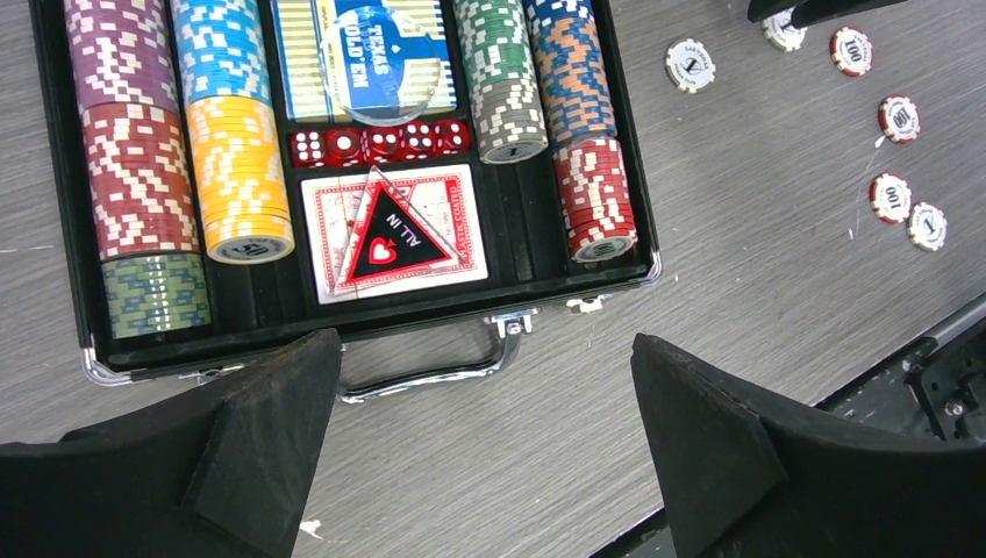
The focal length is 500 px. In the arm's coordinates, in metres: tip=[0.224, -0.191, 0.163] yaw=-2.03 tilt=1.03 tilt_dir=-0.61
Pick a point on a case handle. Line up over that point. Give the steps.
Case handle: at (512, 322)
Spot straight below the gripper: (420, 347)
Offset right in the image: about 0.046 m
Offset up in the image: about 0.014 m
Image right, in the arm's axes = (cos(yaw), sin(yaw)) = (cos(-2.03), sin(-2.03)) = (-0.443, -0.896)
Image up, in the arm's axes = (-sin(yaw), cos(yaw)) = (0.896, -0.443)
Move = offset right * image right + offset up * image up = 0.046 * (-0.443, -0.896) + 0.014 * (0.896, -0.443) = (-0.008, -0.047) m
New position = tip + move = (0.224, -0.191) + (-0.008, -0.047) = (0.216, -0.238) m
Distance to move = sqrt((-0.008)^2 + (-0.047)^2) = 0.048 m
Lined up before the move (within 0.02 m)? 0.048 >= 0.02, so no
